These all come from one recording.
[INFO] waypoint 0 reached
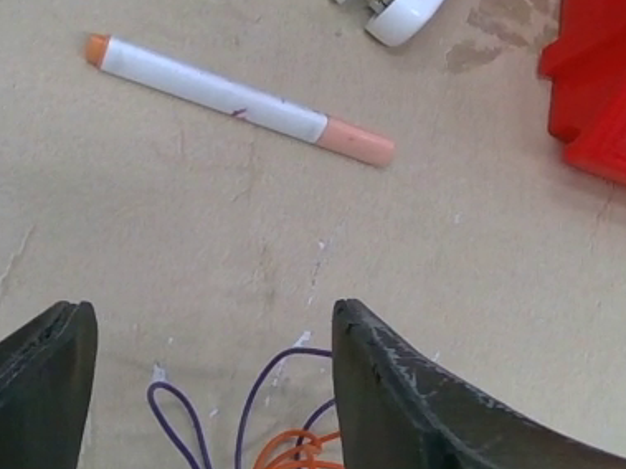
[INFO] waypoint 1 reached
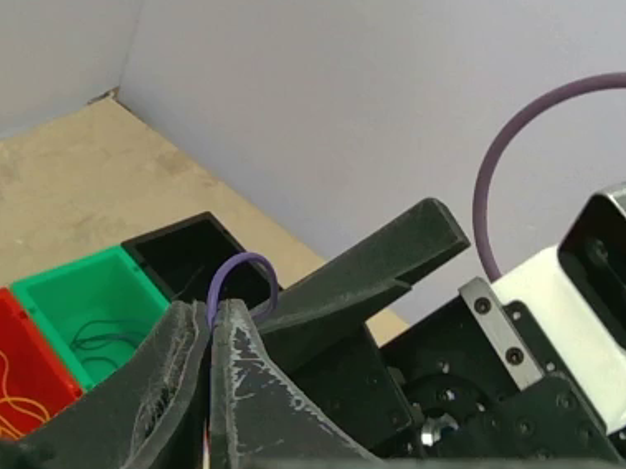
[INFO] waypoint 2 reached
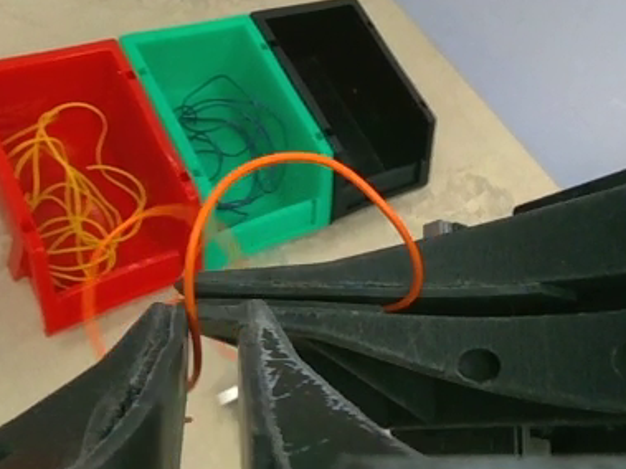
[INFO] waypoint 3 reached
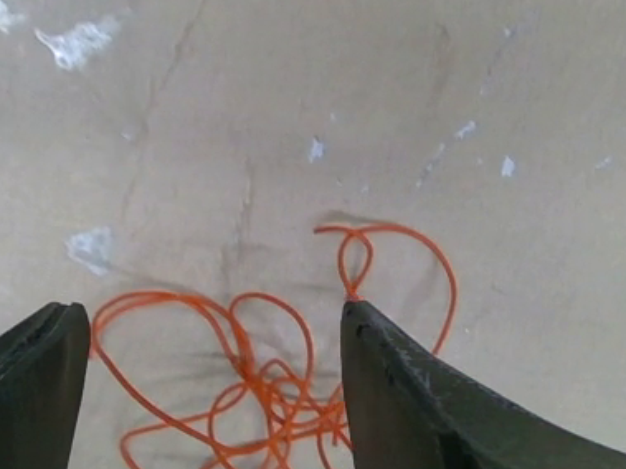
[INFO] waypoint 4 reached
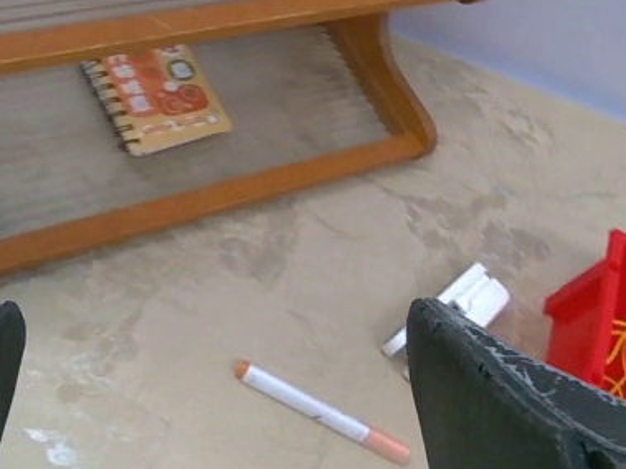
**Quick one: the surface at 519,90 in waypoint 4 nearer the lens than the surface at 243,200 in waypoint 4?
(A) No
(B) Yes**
A

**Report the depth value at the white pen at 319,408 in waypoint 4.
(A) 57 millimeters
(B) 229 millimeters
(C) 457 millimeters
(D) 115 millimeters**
C

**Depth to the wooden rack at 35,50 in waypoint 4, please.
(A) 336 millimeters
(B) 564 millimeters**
A

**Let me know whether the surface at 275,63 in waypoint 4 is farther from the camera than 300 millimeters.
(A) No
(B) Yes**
B

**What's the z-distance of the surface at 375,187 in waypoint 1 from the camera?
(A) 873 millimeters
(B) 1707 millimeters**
A

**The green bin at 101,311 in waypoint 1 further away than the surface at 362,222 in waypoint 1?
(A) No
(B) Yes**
A

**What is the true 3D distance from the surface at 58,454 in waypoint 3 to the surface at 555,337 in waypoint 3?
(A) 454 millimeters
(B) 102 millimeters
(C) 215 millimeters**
C

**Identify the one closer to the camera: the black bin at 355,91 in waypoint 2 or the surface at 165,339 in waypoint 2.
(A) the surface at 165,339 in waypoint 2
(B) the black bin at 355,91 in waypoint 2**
A

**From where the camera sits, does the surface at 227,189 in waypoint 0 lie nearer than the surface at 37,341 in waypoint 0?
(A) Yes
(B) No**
B

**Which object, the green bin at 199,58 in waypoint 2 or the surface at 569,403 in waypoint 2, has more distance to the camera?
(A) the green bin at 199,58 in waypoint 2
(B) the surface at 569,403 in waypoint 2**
A

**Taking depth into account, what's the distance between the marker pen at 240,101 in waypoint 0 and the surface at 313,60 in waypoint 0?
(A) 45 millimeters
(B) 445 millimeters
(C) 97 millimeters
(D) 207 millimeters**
A

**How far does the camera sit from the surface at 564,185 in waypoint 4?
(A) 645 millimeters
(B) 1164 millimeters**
A

